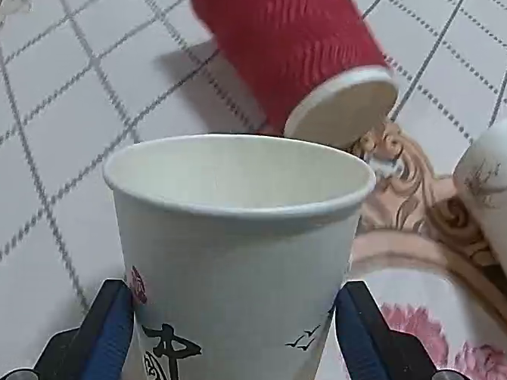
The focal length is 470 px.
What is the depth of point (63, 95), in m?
0.262
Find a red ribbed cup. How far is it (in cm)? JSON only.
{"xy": [281, 14], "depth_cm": 21.1}
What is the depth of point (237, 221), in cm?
8.9
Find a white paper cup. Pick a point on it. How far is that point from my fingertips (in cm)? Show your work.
Where the fingertips would meet: at (236, 300), depth ≈ 12.9 cm
White paper cup: at (234, 230), depth ≈ 9.0 cm
Forward = object depth − fingertip depth = 9.0 − 12.9 = -3.9 cm
Right of the fingertips ≈ -0.1 cm
Down from the fingertips ≈ -2.5 cm
Distance = √(forward² + right² + down²) = √((-3.9)² + (-0.1)² + (-2.5)²) = 4.6 cm
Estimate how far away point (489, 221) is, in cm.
19.0
